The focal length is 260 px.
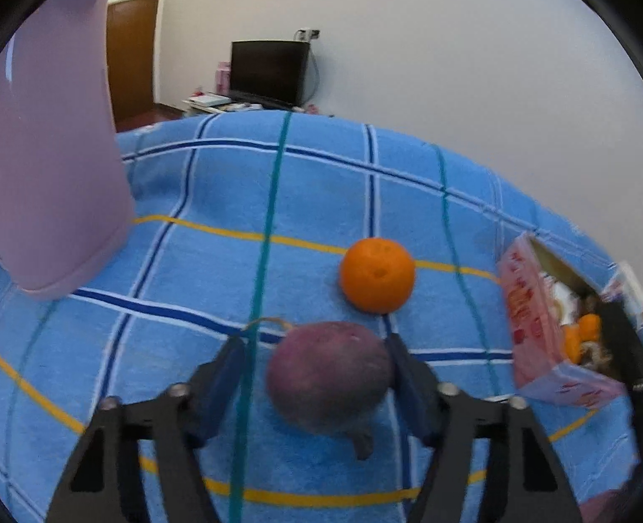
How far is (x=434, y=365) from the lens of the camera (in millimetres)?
134

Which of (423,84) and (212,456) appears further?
(423,84)

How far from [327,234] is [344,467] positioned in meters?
0.152

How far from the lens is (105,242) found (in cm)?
13.2

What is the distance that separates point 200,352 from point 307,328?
6.0 cm

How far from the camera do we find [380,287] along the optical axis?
0.136 meters

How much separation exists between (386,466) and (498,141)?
1.310 metres

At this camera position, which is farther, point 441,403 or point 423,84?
point 423,84

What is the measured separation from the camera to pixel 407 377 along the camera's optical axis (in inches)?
3.15

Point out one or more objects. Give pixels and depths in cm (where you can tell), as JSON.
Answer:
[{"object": "dull purple round fruit", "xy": [329, 377], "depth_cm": 7.8}, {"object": "blue checked towel", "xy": [194, 260], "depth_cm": 15.0}, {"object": "orange", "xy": [376, 274], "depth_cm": 13.6}, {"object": "pink tin", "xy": [529, 322], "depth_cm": 14.6}, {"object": "tall lilac bin", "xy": [48, 154]}]

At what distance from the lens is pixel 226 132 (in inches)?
7.64

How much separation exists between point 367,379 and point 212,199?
0.563 feet

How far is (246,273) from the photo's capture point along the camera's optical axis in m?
0.153

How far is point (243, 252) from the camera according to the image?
0.166 meters

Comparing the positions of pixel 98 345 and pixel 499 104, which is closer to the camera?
pixel 98 345

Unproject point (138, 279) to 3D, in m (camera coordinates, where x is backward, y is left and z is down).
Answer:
(-0.131, 0.115, 0.010)

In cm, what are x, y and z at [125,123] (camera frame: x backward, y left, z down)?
(-244.0, 275.5, -202.8)

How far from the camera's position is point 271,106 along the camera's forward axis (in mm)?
1425
